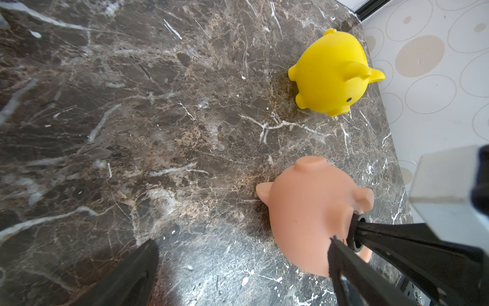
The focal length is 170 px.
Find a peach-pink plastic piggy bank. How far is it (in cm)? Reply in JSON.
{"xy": [313, 196], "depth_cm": 16.5}
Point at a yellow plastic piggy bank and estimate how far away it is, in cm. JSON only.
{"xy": [331, 72], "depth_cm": 24.7}
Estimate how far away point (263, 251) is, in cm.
22.4
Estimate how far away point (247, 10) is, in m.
0.282
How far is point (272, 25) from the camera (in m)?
0.311
